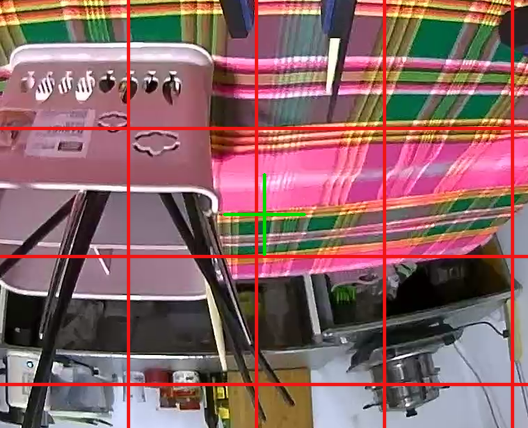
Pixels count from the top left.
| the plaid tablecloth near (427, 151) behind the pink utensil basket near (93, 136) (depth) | 17.8 cm |
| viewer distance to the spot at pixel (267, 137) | 36.0 cm |
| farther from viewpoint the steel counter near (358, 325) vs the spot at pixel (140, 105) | the steel counter near (358, 325) |
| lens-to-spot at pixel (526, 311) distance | 129.2 cm |
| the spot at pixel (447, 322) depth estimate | 140.2 cm |
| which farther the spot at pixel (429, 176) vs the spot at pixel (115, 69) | the spot at pixel (429, 176) |
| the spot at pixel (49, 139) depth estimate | 22.0 cm |
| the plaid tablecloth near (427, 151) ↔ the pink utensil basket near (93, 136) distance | 31.5 cm |
